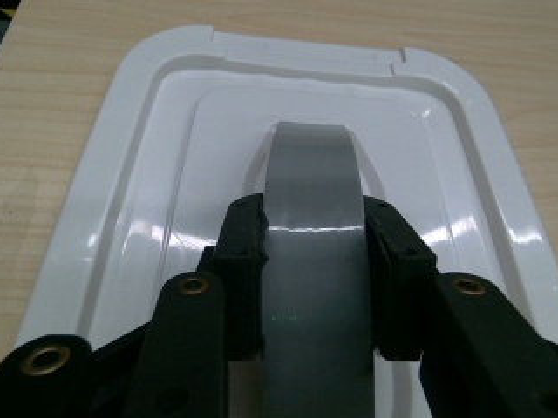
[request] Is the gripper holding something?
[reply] Yes, it is.
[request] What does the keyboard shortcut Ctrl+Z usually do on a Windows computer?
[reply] Undoes the last action
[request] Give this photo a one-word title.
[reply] Tape
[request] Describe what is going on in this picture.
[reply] A black gripper is holding a roll of grey tape between its jaws. Beneath it is a white plastic lid or tray with rounded corners, lying on a light wood-grain surface.
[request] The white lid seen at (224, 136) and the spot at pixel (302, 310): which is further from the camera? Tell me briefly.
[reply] The white lid seen at (224, 136), I'd say.
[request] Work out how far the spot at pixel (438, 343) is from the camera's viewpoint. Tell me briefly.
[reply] Somewhere near 7.1cm.
